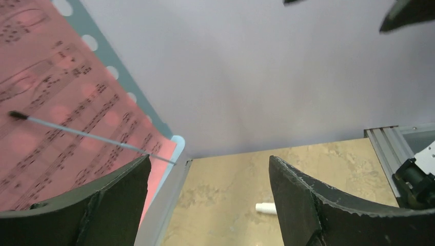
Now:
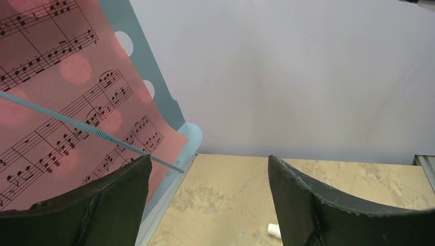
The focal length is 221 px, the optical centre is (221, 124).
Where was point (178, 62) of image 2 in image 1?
[163, 86]
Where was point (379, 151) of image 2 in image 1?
[336, 131]
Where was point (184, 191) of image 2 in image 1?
[186, 192]
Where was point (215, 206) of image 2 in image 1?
[212, 199]
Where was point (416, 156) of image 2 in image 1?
[364, 130]
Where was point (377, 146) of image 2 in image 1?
[334, 127]
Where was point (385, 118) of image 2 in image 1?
[333, 104]
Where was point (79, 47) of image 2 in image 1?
[111, 107]
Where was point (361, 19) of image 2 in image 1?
[295, 36]
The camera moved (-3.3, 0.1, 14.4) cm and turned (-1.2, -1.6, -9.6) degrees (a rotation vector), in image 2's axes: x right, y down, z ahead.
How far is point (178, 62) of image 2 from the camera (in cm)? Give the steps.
Same point in image 1: (163, 86)
Lens distortion: small
Without the rotation = (163, 86) rotated by (1.2, 1.6, 9.6) degrees = (177, 73)
Disparity in y = 73 - 62 = 11 px
Pixels from centre = 73 - 124 = -51 px
Depth = (focal length × move down - pixels from centre × move ahead) / disparity = (221 × 0.1 - (-51) × 14.4) / 11 = (22.1 - (-734.4)) / 11 = 756.5 / 11 = 68.8 cm
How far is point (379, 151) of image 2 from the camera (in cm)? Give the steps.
Same point in image 1: (336, 131)
Lens distortion: small
Without the rotation = (336, 131) rotated by (1.2, 1.6, 9.6) degrees = (341, 146)
Disparity in x = 341 - 379 = -38 px
Pixels from centre = 341 - 221 = 120 px
Depth = (focal length × move right - pixels from centre × move ahead) / disparity = (221 × (-3.3) - 120 × 14.4) / (-38) = (-729.3 - 1728) / (-38) = -2457.3 / (-38) = 64.7 cm
